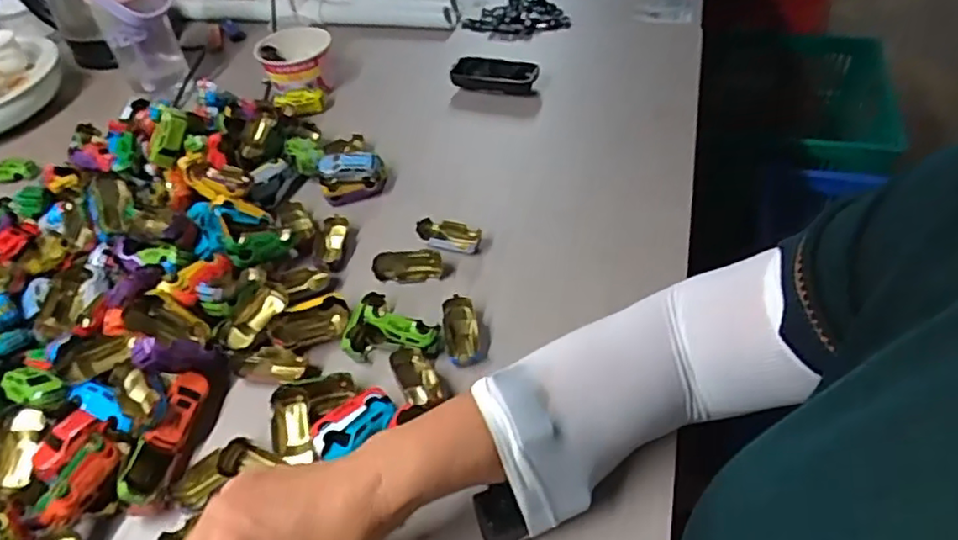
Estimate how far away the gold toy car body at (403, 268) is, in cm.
60.3
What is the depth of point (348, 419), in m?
0.468
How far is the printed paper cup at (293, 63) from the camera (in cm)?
84.1
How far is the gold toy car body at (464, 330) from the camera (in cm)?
54.1
